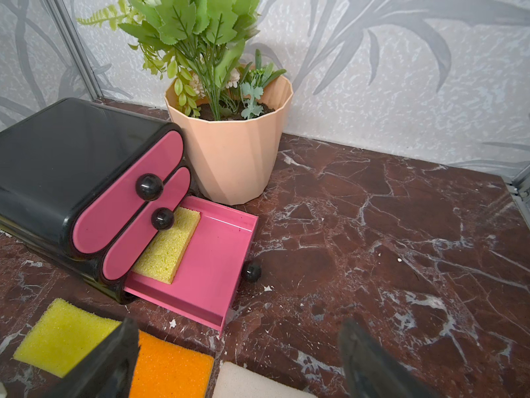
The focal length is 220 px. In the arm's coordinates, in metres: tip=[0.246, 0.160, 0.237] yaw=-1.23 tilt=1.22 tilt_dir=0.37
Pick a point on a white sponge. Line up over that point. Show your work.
White sponge: at (252, 382)
Spot straight below the gripper: (248, 389)
Error right in the image ≈ 0.004 m
Error up in the image ≈ 0.006 m
Image right, in the arm's axes = (cos(yaw), sin(yaw)) = (cos(-1.23), sin(-1.23)) = (0.334, -0.942)
Image up, in the arm's axes = (-sin(yaw), cos(yaw)) = (0.942, 0.334)
Move = error right × image right + error up × image up = 0.004 × (0.334, -0.942) + 0.006 × (0.942, 0.334) = (0.007, -0.002) m
Target = tip + move = (0.246, 0.160) + (0.007, -0.002) = (0.253, 0.158) m
Length of the move = √(0.007² + (-0.002)²) = 0.007 m
Already lined up (within 0.02 m)? 0.007 < 0.02, so yes
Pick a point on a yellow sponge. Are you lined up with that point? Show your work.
Yellow sponge: at (166, 246)
Spot straight below the gripper: (248, 389)
Error right in the image ≈ -0.124 m
Error up in the image ≈ 0.163 m
Image right, in the arm's axes = (cos(yaw), sin(yaw)) = (cos(-1.23), sin(-1.23)) = (0.334, -0.942)
Image up, in the arm's axes = (-sin(yaw), cos(yaw)) = (0.942, 0.334)
Move = error right × image right + error up × image up = -0.124 × (0.334, -0.942) + 0.163 × (0.942, 0.334) = (0.112, 0.171) m
Target = tip + move = (0.246, 0.160) + (0.112, 0.171) = (0.358, 0.331) m
Length of the move = √(0.112² + 0.171²) = 0.204 m
Lined up (within 0.02 m)? 0.204 ≥ 0.02, so no
